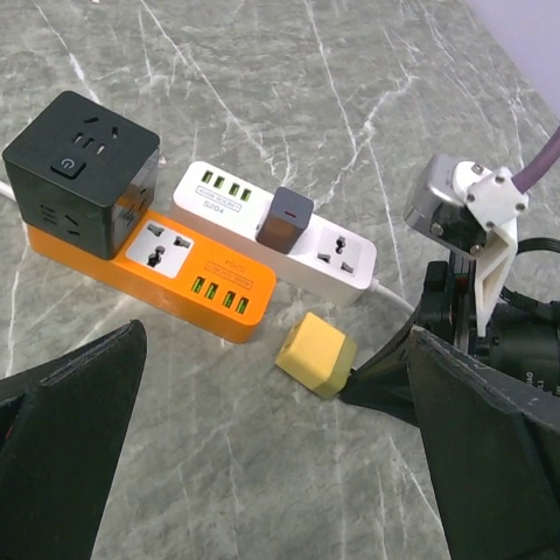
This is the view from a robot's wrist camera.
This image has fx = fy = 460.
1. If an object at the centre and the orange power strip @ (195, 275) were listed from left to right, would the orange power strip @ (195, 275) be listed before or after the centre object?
Before.
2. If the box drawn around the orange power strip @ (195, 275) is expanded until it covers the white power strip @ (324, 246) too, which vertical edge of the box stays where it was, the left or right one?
Left.
